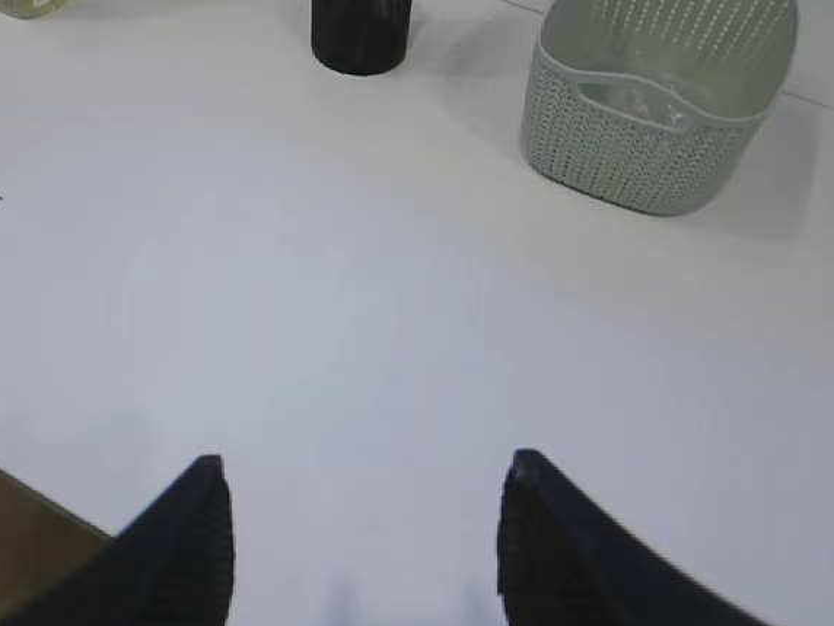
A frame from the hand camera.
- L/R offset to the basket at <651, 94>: 7 inches to the right.
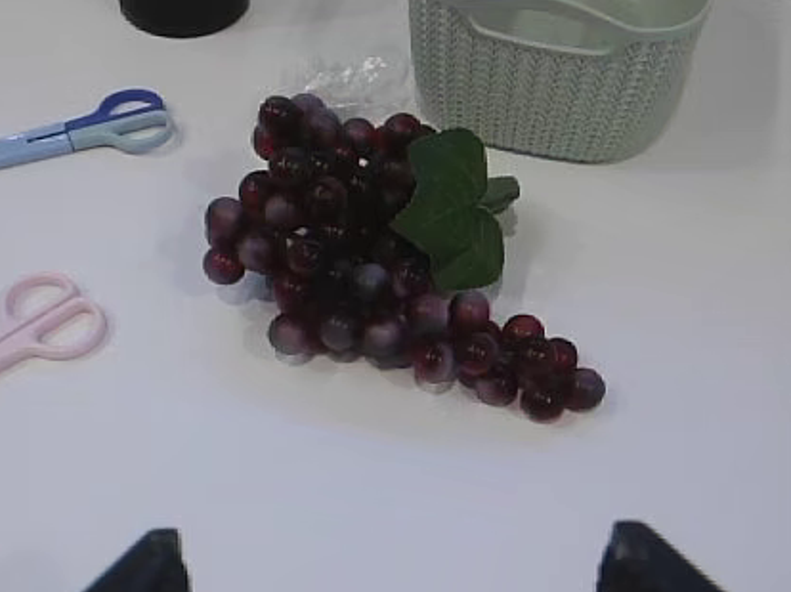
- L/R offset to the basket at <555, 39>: 3 inches to the right.
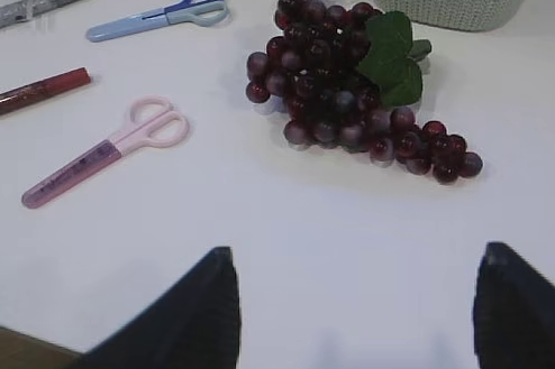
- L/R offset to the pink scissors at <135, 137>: 6 inches to the left.
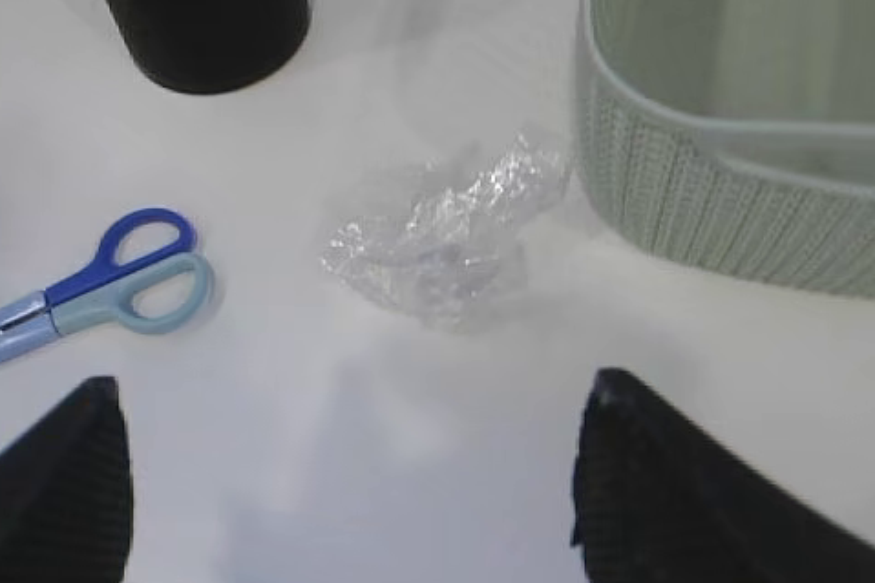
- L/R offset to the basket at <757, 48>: 6 inches to the right.
